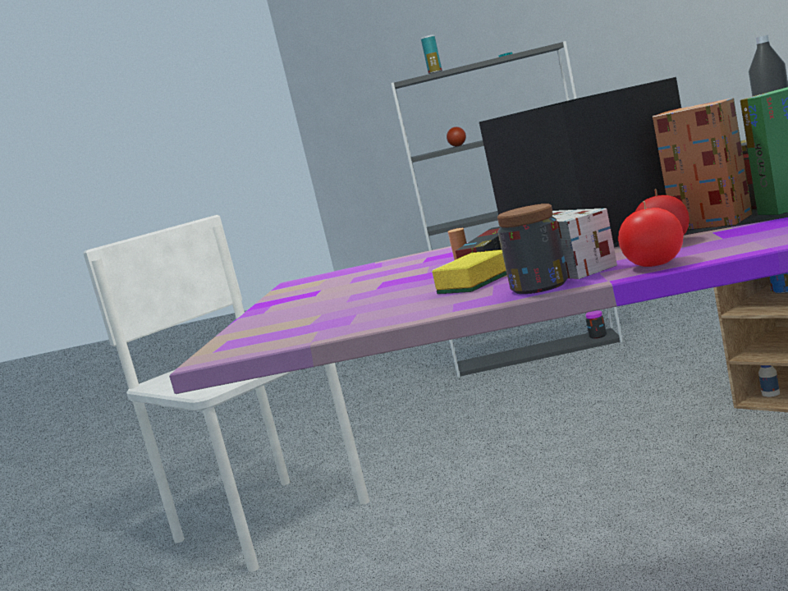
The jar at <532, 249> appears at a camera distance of one hundred eleven centimetres.
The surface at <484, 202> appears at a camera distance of five hundred forty-three centimetres.
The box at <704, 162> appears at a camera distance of one hundred twenty-six centimetres.
